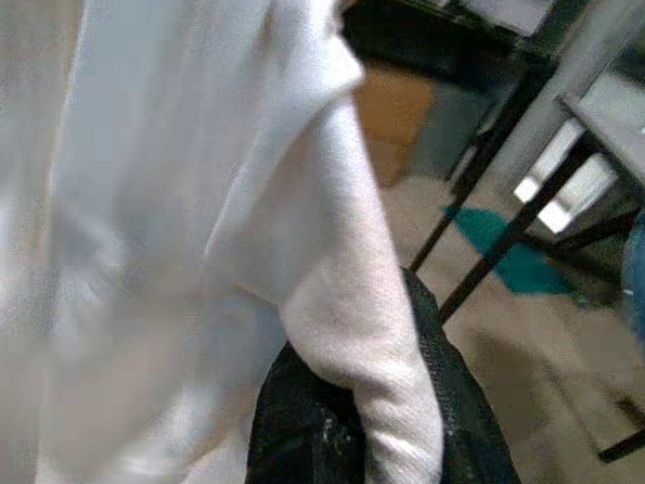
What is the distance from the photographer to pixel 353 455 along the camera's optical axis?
0.060 m

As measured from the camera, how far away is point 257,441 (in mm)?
66

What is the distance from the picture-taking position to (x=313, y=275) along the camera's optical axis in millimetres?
65

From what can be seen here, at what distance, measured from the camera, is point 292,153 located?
0.214 feet

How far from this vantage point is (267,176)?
2.72 inches

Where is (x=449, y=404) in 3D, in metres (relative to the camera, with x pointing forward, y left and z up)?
(0.058, -0.017, -0.022)

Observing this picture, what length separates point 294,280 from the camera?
69 mm

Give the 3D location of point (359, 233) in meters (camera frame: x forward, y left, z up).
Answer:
(0.059, -0.005, 0.001)

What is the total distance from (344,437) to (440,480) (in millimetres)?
13

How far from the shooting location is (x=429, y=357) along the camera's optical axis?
0.062 meters

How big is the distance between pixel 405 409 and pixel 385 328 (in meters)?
0.011

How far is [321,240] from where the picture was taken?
0.208 feet

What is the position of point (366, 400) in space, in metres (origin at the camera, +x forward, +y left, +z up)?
(0.059, -0.006, -0.021)

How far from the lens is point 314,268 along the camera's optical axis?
6.5cm

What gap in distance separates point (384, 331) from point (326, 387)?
0.49 inches
